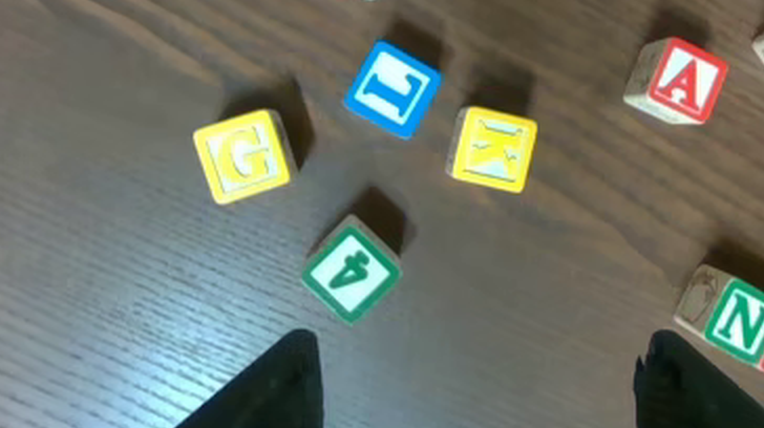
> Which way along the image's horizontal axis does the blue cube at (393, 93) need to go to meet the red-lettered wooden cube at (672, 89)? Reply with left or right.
Right.
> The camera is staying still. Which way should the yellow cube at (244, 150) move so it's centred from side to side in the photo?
Right.
